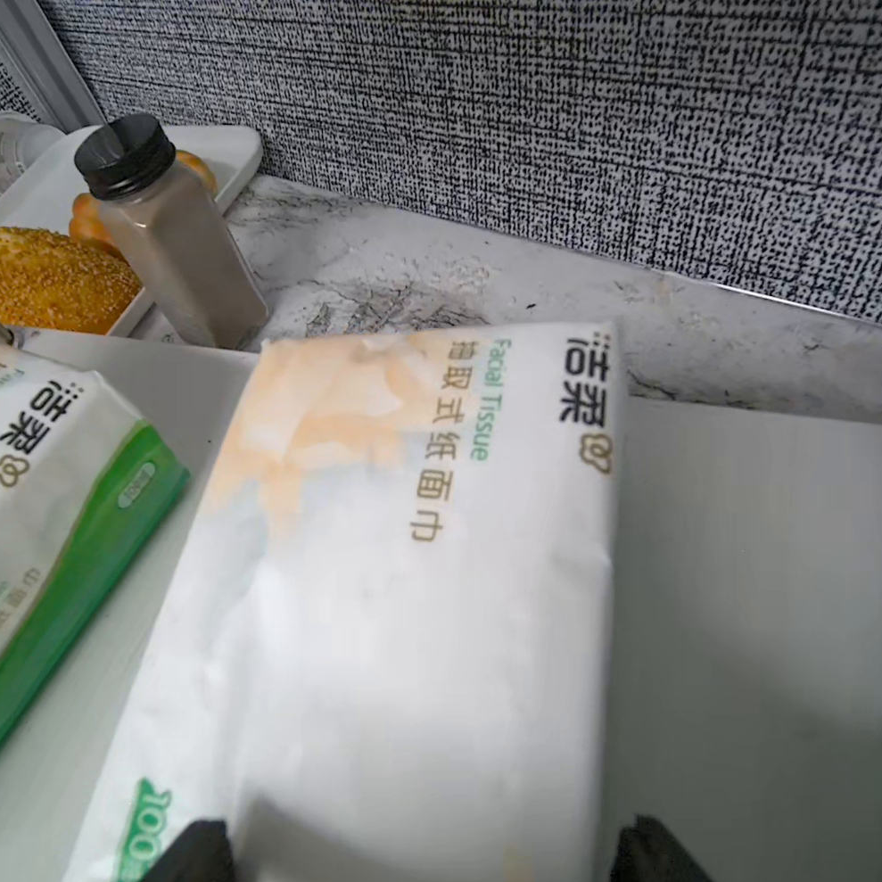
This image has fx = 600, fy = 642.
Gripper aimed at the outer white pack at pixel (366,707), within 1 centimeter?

no

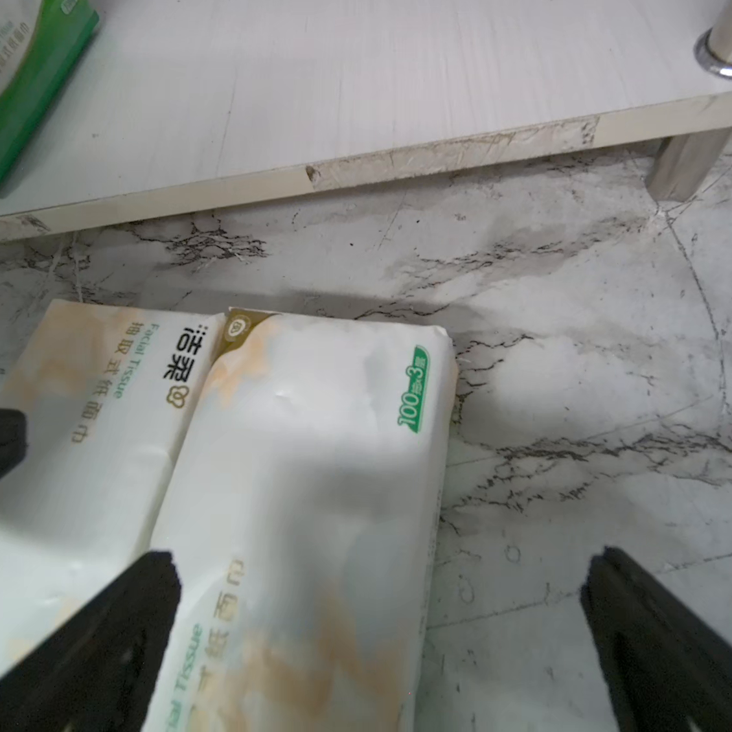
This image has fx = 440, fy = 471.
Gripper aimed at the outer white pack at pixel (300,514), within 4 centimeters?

yes

